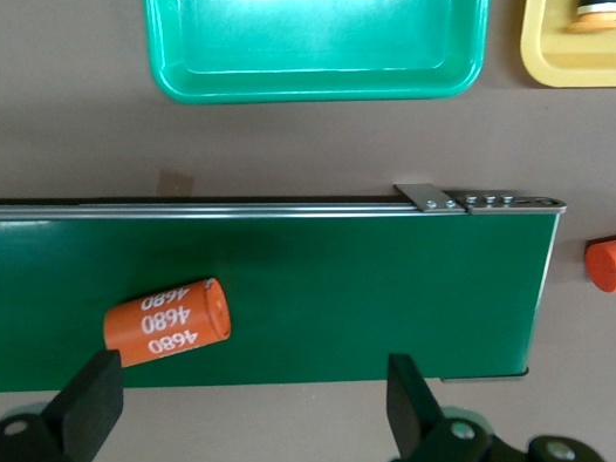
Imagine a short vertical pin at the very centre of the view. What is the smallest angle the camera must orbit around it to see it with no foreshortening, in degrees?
67
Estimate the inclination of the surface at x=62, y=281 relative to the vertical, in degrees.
90
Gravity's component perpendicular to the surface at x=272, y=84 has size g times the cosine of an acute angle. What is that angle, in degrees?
58
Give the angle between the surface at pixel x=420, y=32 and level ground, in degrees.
1
